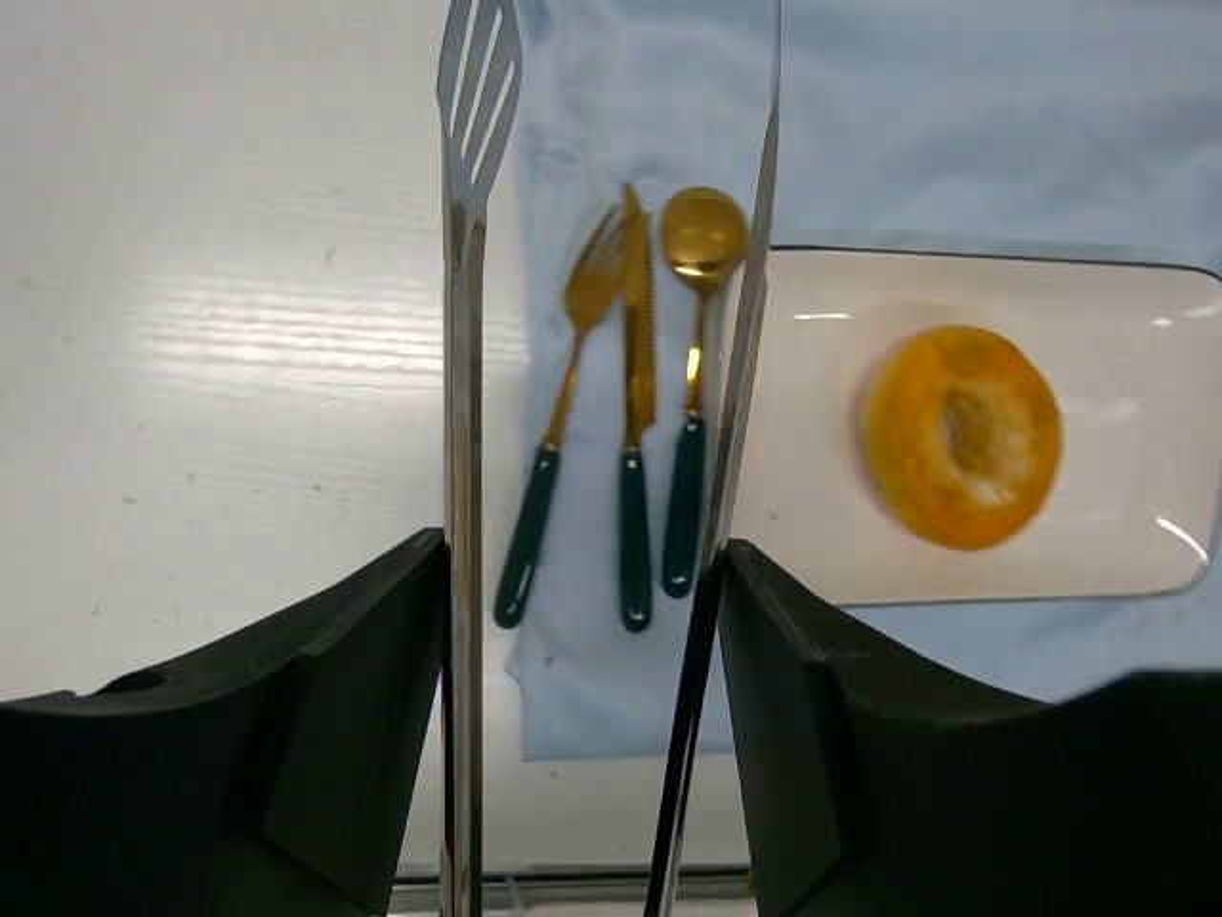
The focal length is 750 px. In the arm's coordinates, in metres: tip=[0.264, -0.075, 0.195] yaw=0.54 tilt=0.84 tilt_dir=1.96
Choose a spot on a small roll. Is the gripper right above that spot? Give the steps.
Small roll: pixel (961, 419)
Going straight down, the gripper lands at: (529, 479)
Gap right in the picture ≈ 0.177 m
Gap up in the picture ≈ 0.028 m
Picture right, in the arm's axes = (cos(yaw), sin(yaw)) = (cos(0.54), sin(0.54)) = (0.858, 0.514)
Picture up, in the arm's axes = (-sin(yaw), cos(yaw)) = (-0.514, 0.858)
Move = gap right × picture right + gap up × picture up = 0.177 × (0.858, 0.514) + 0.028 × (-0.514, 0.858) = (0.137, 0.115) m
Goal = tip + move = (0.264, -0.075) + (0.137, 0.115) = (0.401, 0.040) m
Distance to move = √(0.137² + 0.115²) = 0.179 m
Lined up (within 0.02 m)? 0.179 ≥ 0.02, so no
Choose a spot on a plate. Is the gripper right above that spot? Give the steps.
Plate: pixel (1121, 339)
Going straight down, the gripper lands at: (529, 479)
Gap right in the picture ≈ 0.272 m
Gap up in the picture ≈ 0.067 m
Picture right, in the arm's axes = (cos(yaw), sin(yaw)) = (cos(0.54), sin(0.54)) = (0.858, 0.514)
Picture up, in the arm's axes = (-sin(yaw), cos(yaw)) = (-0.514, 0.858)
Move = gap right × picture right + gap up × picture up = 0.272 × (0.858, 0.514) + 0.067 × (-0.514, 0.858) = (0.199, 0.197) m
Goal = tip + move = (0.264, -0.075) + (0.199, 0.197) = (0.463, 0.122) m
Distance to move = √(0.199² + 0.197²) = 0.280 m
Lined up (within 0.02 m)? 0.280 ≥ 0.02, so no
